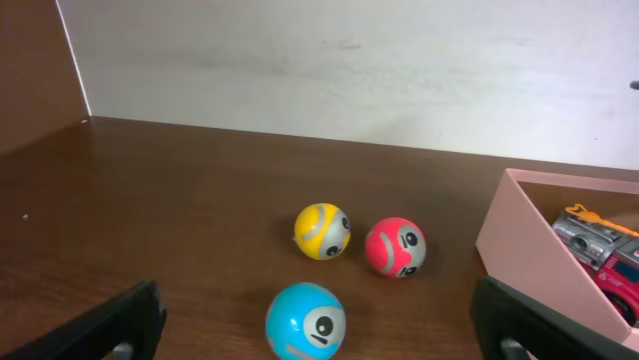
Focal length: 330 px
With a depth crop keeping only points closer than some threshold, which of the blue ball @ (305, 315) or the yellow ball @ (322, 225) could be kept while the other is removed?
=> The blue ball.
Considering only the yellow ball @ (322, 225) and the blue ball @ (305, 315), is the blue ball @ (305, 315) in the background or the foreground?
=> The foreground.
